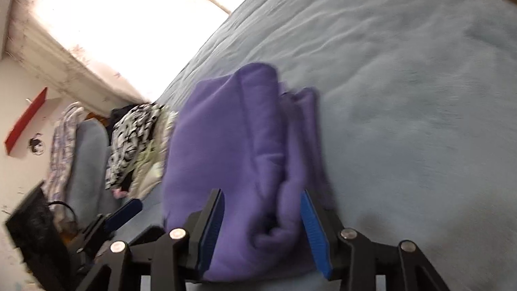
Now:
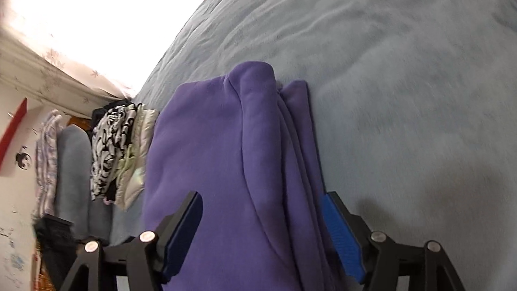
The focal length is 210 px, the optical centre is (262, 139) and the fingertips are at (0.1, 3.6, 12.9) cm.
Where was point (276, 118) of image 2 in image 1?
[278, 109]
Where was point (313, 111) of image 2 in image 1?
[319, 110]
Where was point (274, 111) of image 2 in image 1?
[276, 104]
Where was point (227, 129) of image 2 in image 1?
[237, 122]
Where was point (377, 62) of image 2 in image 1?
[369, 73]
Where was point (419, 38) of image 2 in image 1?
[404, 54]
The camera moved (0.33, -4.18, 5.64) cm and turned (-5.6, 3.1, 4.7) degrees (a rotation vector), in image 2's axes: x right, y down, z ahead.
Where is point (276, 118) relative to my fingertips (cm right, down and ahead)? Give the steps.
Same point in image 1: (278, 109)
Lens distortion: small
With the camera's turn undone = (278, 109) rotated by (5.6, -3.1, -4.7) degrees = (263, 87)
Shift in y = 87 − 118 = -31 px
Pixels from centre = 87 − 139 = -52 px
Depth = (focal length × move down − pixels from centre × move ahead) ÷ shift = (210 × (-4.18) − (-52) × 5.64) ÷ (-31) = (-877.8 − (-293.28)) ÷ (-31) = -584.52 ÷ (-31) = 18.9 cm
Right of the camera = (x − centre x) × depth ÷ focal length = (276 − 262) × 18.9 ÷ 210 = 1.3 cm
Down from the camera = (y − centre y) × depth ÷ focal length = (118 − 139) × 18.9 ÷ 210 = -1.9 cm
Offset = (right, down, depth) − fingertips = (1.3, -1.9, 18.9) − (0.1, 3.6, 12.9) = (1.2, -5.5, 6.0) cm
Between the fingers? no
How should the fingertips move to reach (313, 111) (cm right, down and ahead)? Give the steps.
Same point in image 1: (319, 110)
Lens distortion: small
With the camera's turn undone = (319, 110) rotated by (5.6, -3.1, -4.7) degrees = (305, 85)
Shift in y = 85 − 111 = -26 px
Pixels from centre = 85 − 139 = -54 px
Depth = (focal length × move down − pixels from centre × move ahead) ÷ shift = (210 × (-4.18) − (-54) × 5.64) ÷ (-26) = (-877.8 − (-304.56)) ÷ (-26) = -573.24 ÷ (-26) = 22.0 cm
Right of the camera = (x − centre x) × depth ÷ focal length = (313 − 262) × 22.0 ÷ 210 = 5.3 cm
Down from the camera = (y − centre y) × depth ÷ focal length = (111 − 139) × 22.0 ÷ 210 = -2.9 cm
Offset = (right, down, depth) − fingertips = (5.3, -2.9, 22.0) − (0.1, 3.6, 12.9) = (5.2, -6.5, 9.1) cm
Between the fingers? no
